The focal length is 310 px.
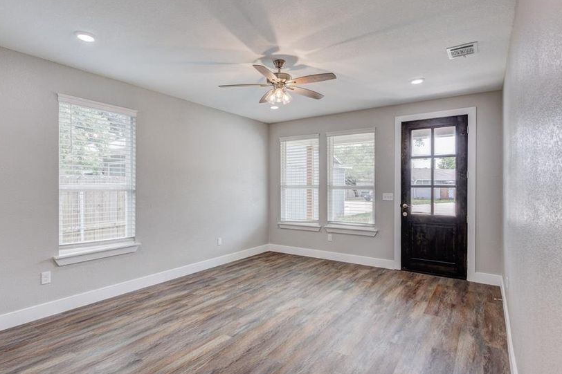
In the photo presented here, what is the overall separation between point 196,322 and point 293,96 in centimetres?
319

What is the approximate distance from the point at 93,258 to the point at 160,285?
982mm

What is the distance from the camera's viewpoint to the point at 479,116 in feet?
14.3

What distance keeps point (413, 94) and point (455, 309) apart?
2859 millimetres

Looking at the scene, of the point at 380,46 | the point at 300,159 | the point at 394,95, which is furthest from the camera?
the point at 300,159

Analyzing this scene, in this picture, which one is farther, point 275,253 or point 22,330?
point 275,253

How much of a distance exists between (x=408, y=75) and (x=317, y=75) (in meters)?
1.42

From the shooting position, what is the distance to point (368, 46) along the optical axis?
9.53 ft

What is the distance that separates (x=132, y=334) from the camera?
2778 millimetres

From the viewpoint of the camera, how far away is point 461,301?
3.66 meters

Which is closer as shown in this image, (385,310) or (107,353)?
(107,353)

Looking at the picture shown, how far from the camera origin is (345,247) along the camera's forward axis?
5.46m

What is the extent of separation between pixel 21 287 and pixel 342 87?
425cm

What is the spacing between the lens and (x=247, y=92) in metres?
4.21

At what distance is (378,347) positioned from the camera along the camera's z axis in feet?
8.60

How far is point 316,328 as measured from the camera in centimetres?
297

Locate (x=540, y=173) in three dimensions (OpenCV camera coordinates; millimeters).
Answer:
(1039, -56, 1259)

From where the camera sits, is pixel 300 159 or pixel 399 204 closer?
pixel 399 204

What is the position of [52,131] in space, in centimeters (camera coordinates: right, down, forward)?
(-243, -59, 317)

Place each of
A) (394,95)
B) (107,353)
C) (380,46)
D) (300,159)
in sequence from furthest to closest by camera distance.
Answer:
(300,159) > (394,95) > (380,46) > (107,353)

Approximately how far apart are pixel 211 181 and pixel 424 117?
3.52 m

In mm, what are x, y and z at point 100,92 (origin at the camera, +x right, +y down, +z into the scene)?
(-2174, -1141, 3611)

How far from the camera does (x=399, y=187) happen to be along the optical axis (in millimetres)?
4954
